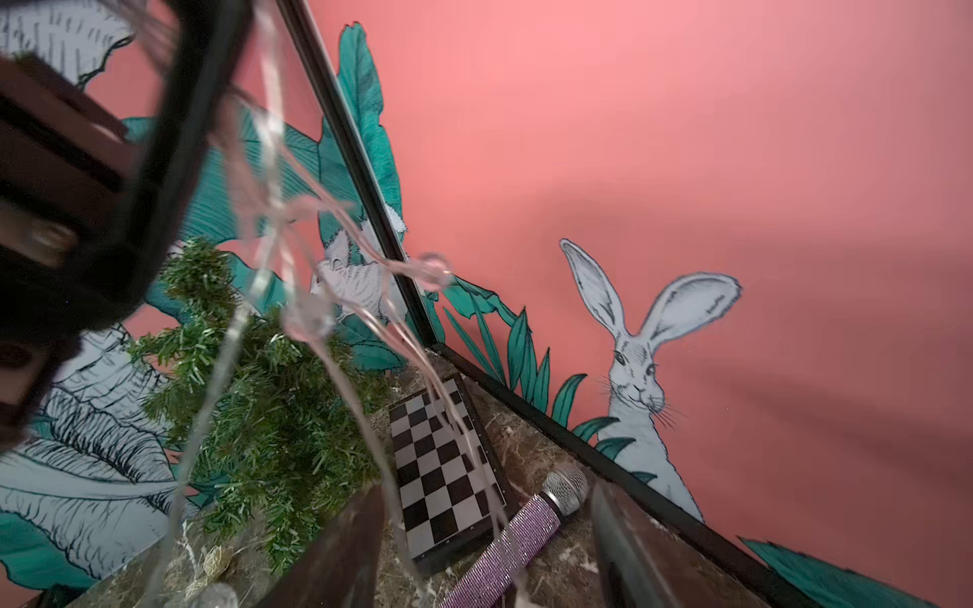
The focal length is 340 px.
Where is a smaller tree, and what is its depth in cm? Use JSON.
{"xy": [285, 454], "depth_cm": 33.4}
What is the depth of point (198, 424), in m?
0.307
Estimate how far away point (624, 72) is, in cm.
24.4
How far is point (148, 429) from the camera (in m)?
0.568
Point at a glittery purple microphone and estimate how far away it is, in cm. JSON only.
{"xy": [535, 522], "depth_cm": 38.9}
